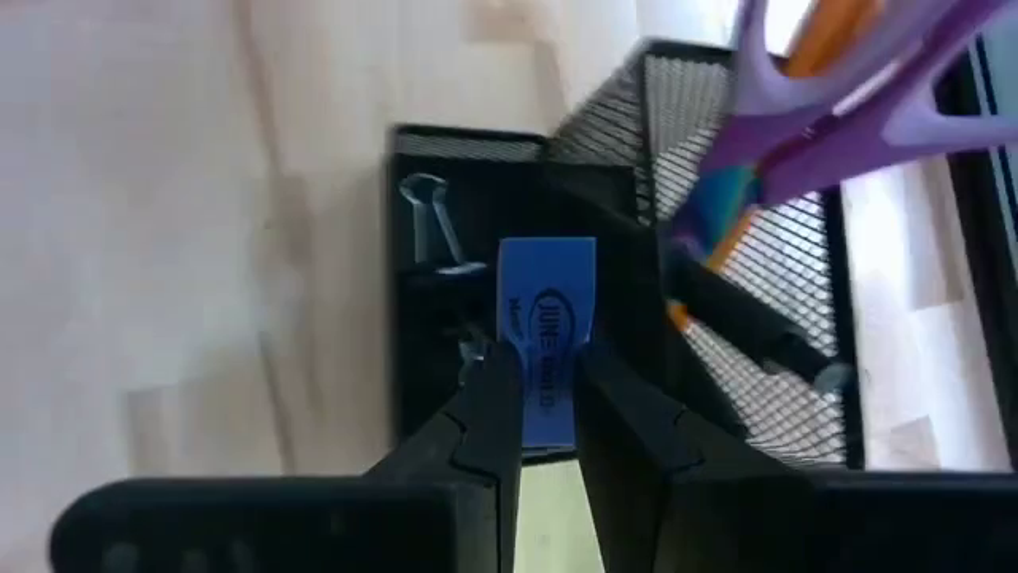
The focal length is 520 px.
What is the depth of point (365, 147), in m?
0.195
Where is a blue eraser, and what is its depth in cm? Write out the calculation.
Position in the image: (546, 265)
Opposite edges: (541, 447), (548, 238)
Apparent size = sqrt((548 - 541)**2 + (447 - 238)**2) = 209 px
Actual size ~ 3.9 cm
Depth = focal length * actual size / apparent size = 520 * 3.9 / 209 = 9.7 cm
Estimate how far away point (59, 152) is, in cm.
16.6
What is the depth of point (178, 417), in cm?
17.1
